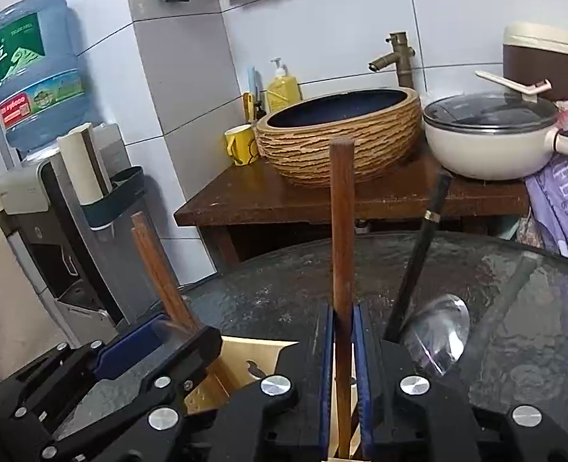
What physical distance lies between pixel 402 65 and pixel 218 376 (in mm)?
876

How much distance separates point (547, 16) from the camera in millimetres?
665

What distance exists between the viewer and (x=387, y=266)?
1.619 feet

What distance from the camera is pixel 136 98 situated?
82.8 centimetres

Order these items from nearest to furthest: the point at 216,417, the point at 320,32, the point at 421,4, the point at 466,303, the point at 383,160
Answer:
1. the point at 216,417
2. the point at 466,303
3. the point at 383,160
4. the point at 421,4
5. the point at 320,32

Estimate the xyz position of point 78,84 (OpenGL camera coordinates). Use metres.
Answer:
(-0.560, 0.373, -0.803)

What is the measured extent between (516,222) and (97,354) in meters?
0.668

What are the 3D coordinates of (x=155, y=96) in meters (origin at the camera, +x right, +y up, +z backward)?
(-0.327, 0.324, -0.821)

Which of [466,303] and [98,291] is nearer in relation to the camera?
[466,303]

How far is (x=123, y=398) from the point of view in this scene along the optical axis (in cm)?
39.5

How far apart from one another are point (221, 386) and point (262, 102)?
99.1cm

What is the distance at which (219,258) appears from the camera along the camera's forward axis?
1035 mm

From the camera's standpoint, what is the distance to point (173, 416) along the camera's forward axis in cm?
7.1

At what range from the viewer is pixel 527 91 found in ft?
1.765

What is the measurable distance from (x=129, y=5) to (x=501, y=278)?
0.936 meters

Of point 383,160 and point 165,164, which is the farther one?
point 165,164

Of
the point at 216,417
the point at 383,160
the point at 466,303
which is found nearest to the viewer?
the point at 216,417

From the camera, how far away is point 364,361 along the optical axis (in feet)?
0.301

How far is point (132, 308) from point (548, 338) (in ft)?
3.164

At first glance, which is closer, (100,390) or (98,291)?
(100,390)

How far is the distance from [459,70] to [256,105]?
0.616 meters

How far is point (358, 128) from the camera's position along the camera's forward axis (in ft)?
2.144

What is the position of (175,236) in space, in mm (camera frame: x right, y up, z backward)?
(-313, -16, -1025)
